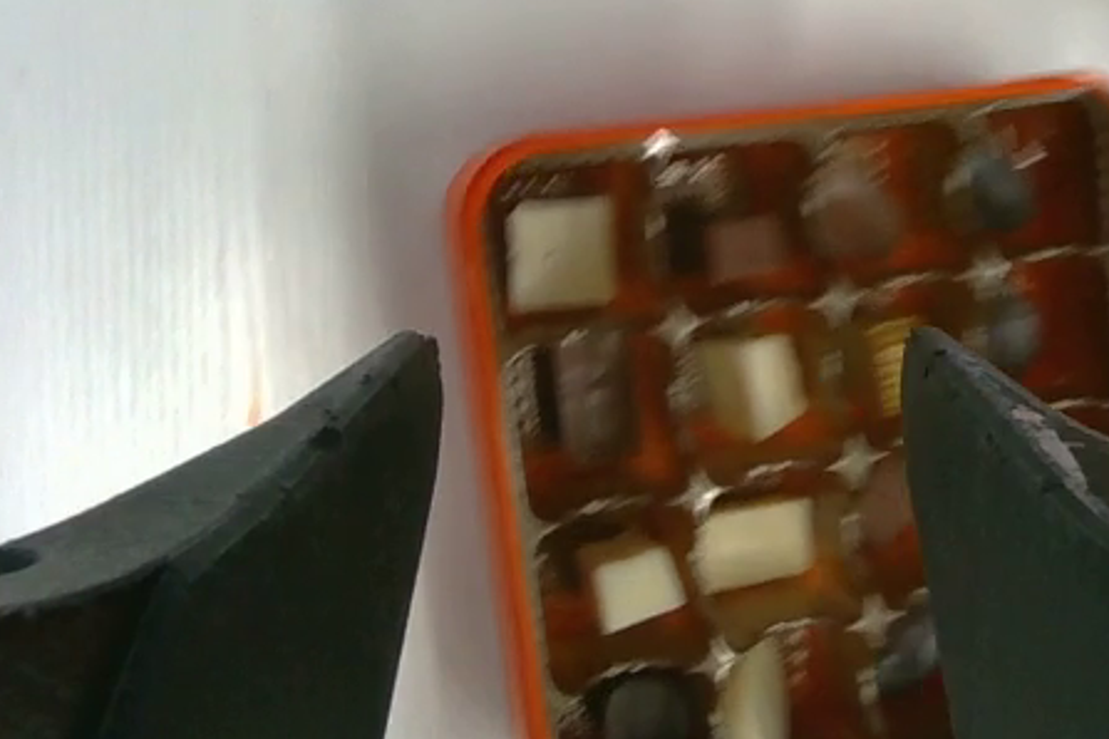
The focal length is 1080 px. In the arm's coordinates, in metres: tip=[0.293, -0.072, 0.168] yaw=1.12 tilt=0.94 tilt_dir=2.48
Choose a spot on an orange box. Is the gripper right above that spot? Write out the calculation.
Orange box: pixel (668, 462)
Where the gripper would land: (537, 299)
Gap right in the image ~ 0.034 m
Gap up in the image ~ -0.043 m
Image right, in the arm's axes = (cos(yaw), sin(yaw)) = (cos(1.12), sin(1.12)) = (0.436, 0.900)
Image up, in the arm's axes = (-sin(yaw), cos(yaw)) = (-0.900, 0.436)
Move = gap right * image right + gap up * image up = 0.034 * (0.436, 0.900) + (-0.043) * (-0.900, 0.436) = (0.054, 0.012) m
Target = tip + move = (0.293, -0.072) + (0.054, 0.012) = (0.347, -0.060) m
Distance to move = sqrt(0.054**2 + 0.012**2) = 0.055 m
Lined up (within 0.02 m)? 0.055 >= 0.02, so no
